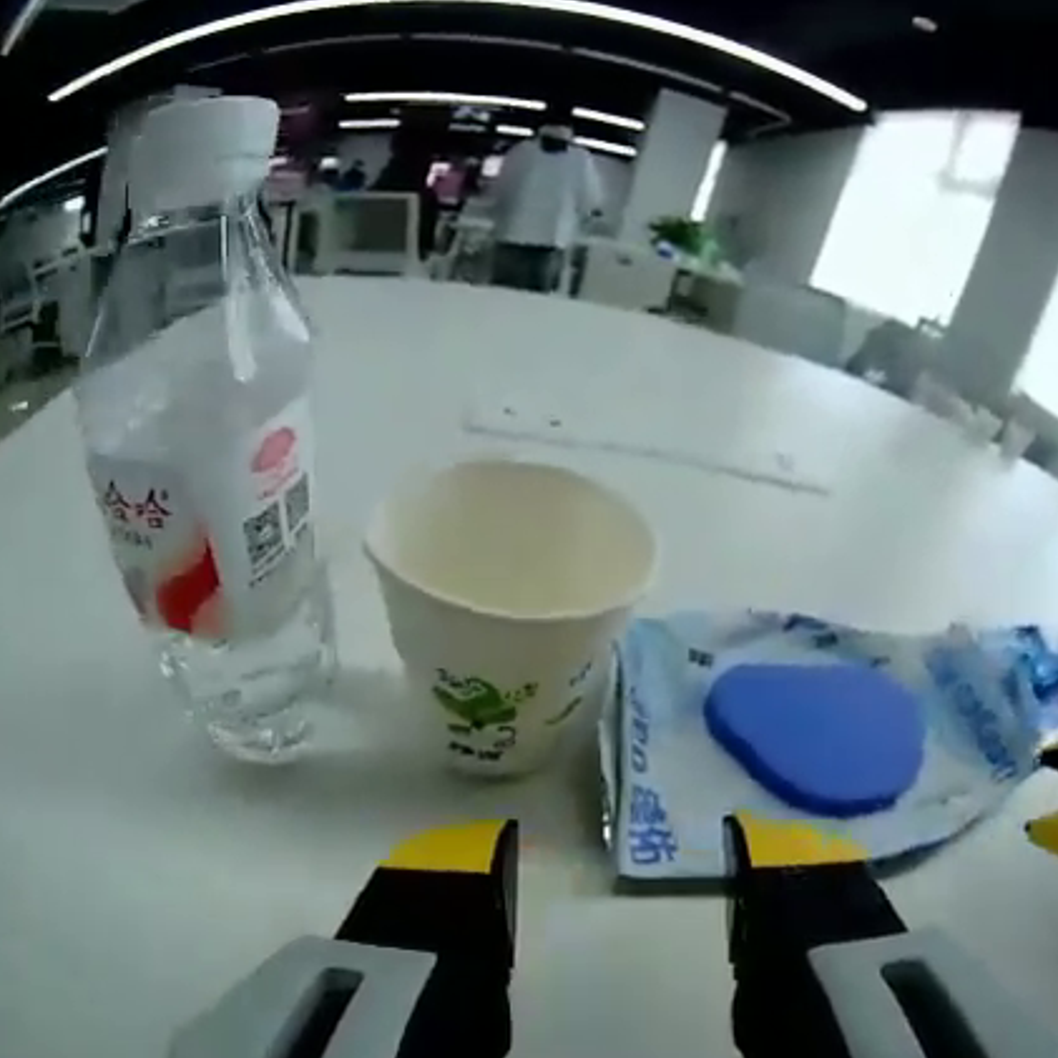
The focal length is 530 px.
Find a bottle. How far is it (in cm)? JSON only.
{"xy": [194, 375], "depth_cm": 7.3}
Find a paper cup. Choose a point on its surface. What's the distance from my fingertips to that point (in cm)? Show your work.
Where the fingertips would meet: at (590, 797), depth ≈ 12.4 cm
Paper cup: at (513, 564), depth ≈ 16.3 cm
Ahead = object depth − fingertip depth = 16.3 − 12.4 = 3.9 cm
Right of the fingertips ≈ -2.4 cm
Down from the fingertips ≈ -5.9 cm
Straight-line distance = √(ahead² + right² + down²) = √(3.9² + (-2.4)² + (-5.9)²) = 7.5 cm
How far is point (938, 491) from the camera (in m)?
0.53
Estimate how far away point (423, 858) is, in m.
0.09
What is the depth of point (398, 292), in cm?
65.3
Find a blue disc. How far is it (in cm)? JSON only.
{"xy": [828, 735], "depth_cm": 19.6}
